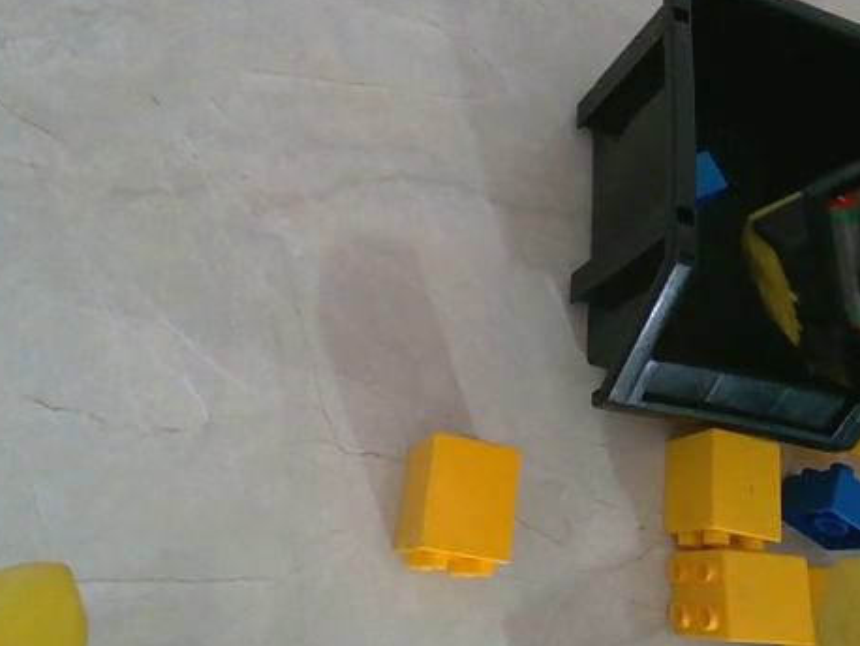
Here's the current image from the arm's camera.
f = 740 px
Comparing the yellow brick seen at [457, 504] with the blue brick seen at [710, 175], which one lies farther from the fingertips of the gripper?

the blue brick

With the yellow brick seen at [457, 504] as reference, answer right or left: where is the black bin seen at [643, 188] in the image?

right

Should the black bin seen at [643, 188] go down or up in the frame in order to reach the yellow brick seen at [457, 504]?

down

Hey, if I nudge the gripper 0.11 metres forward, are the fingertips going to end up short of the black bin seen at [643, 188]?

yes

